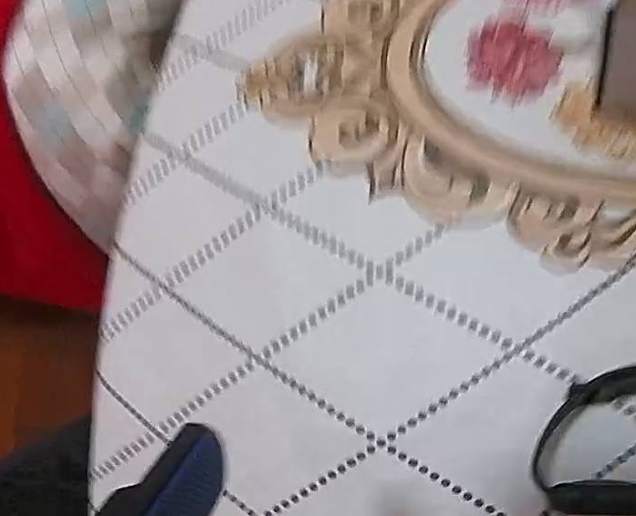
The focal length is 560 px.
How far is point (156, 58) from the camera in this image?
358 mm

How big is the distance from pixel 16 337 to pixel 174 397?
871mm

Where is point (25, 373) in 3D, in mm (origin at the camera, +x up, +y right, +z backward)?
(-201, -548, -914)

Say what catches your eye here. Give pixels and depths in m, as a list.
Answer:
- table [346,360]: 0.219 m

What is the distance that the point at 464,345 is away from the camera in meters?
0.203

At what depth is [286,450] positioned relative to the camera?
0.217 meters

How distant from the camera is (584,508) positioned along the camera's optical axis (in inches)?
6.46

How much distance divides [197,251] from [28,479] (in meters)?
0.153

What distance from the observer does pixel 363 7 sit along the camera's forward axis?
0.269 metres

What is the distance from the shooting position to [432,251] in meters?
0.218

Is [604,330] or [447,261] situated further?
[447,261]

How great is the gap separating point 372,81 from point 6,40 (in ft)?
0.843

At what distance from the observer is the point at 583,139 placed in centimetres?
20.8

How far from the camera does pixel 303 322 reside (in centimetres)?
22.9

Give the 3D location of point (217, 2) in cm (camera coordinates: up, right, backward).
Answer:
(15.1, -6.6, -30.9)

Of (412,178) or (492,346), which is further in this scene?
(412,178)

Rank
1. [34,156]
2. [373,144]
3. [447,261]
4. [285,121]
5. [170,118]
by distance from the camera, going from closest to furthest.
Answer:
[447,261]
[373,144]
[285,121]
[170,118]
[34,156]

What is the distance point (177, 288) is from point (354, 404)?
0.331 ft
